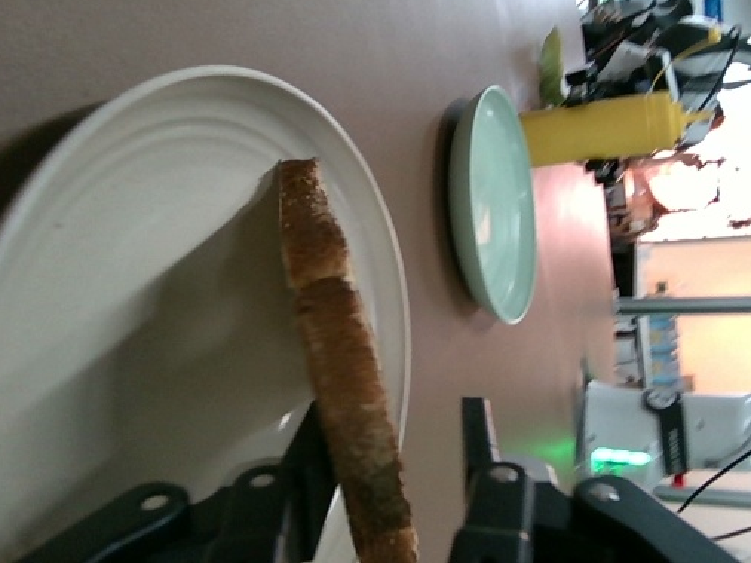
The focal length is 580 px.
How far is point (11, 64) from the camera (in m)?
0.149
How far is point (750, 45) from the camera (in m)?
0.701
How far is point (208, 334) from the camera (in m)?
0.190
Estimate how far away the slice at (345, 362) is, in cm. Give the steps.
Physical span ≈ 1.5 cm
Edge pixels: (310, 371), (376, 355)
Span in the image = √((376 - 310)² + (371 - 355)²) = 68 px
Depth = focal length × physical span / span in the image = 580 × 1.5 / 68 = 12.8 cm
